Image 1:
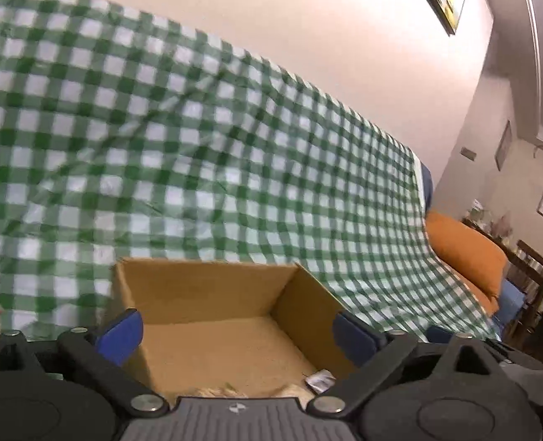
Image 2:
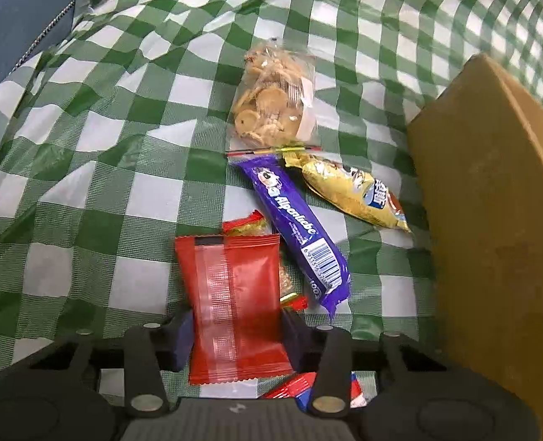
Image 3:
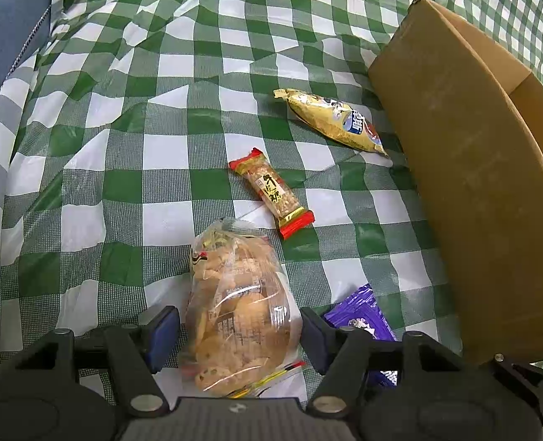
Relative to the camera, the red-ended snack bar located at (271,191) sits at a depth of 21.1 centimetres.
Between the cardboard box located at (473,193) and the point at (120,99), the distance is 29.6 centimetres.
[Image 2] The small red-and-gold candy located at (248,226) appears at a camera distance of 19.1 centimetres.
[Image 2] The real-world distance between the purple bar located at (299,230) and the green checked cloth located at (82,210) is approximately 13.5 centimetres.
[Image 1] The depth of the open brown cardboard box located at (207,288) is 38.5 centimetres.
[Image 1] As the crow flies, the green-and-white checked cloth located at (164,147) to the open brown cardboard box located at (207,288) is 27.0 centimetres.
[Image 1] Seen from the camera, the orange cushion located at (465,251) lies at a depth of 116.0 centimetres.
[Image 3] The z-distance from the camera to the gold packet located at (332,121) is 25.5 centimetres.
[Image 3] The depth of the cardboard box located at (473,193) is 21.3 centimetres.
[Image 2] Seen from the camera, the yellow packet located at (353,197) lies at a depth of 22.5 centimetres.
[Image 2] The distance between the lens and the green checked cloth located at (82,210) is 16.4 centimetres.
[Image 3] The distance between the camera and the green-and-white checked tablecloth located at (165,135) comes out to 21.9 centimetres.
